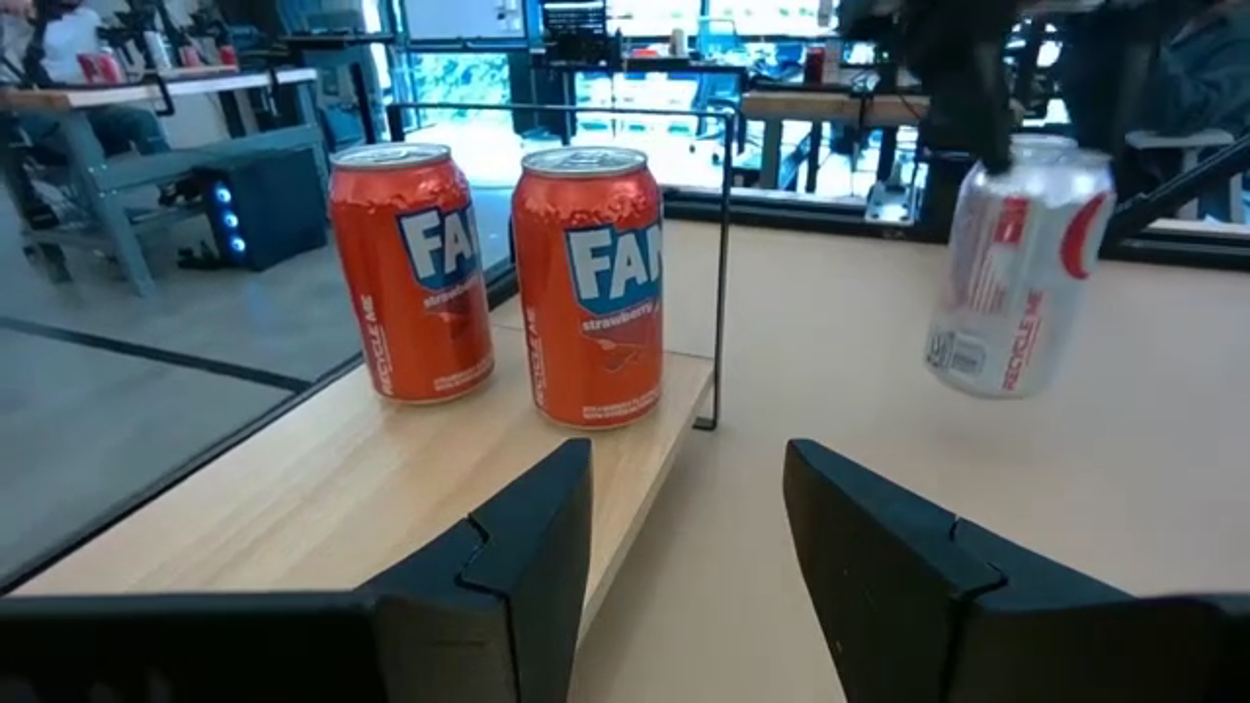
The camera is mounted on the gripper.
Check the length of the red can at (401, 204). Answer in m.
0.127
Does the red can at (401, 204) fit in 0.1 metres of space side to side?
yes
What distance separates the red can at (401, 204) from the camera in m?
0.279
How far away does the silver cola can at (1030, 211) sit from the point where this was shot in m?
0.276
